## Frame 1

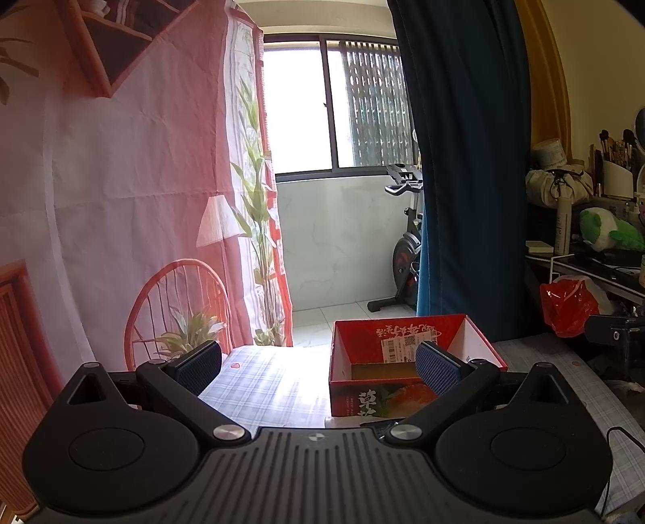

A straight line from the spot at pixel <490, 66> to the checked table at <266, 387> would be 92.6 centimetres long.
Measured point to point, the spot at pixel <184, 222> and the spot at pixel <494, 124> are 74.4 centimetres apart.
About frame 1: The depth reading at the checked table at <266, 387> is 64.4 centimetres.
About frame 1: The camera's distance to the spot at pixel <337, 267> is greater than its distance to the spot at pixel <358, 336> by 169.2 centimetres.
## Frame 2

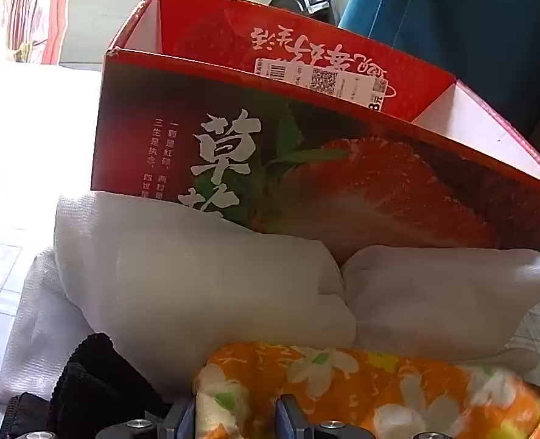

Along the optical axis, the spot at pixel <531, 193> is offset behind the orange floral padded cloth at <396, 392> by 7.4 centimetres.
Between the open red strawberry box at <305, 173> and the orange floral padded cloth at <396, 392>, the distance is 11.0 centimetres.
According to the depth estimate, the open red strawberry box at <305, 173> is 22.2 centimetres from the camera.
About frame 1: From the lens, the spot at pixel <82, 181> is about 33.9 centimetres away.
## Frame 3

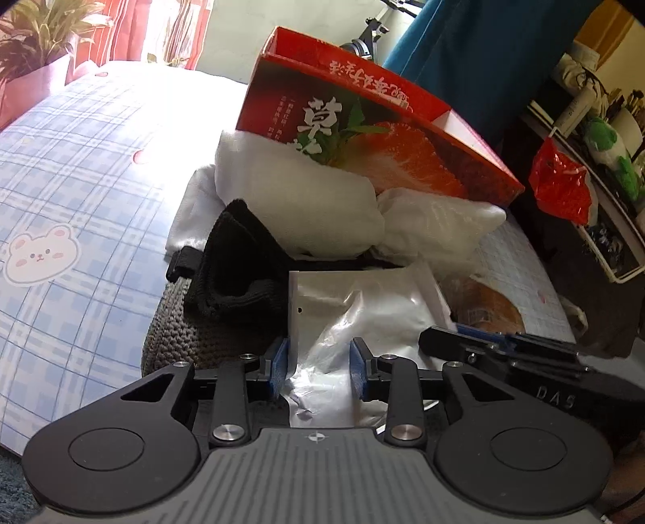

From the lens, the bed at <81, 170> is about 20.2 centimetres away.
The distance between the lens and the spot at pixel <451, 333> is 16.9 centimetres.
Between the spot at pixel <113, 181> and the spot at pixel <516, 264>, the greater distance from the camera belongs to the spot at pixel <516, 264>.
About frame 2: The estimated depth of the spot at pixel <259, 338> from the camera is 18.2 centimetres.
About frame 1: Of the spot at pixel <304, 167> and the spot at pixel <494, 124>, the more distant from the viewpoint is the spot at pixel <304, 167>.
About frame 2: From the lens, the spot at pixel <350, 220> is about 24.3 centimetres away.
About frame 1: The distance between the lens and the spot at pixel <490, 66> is 50.0 centimetres.
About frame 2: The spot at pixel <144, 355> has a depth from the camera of 17.0 centimetres.
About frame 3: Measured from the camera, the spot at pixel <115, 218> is 19.4 centimetres away.
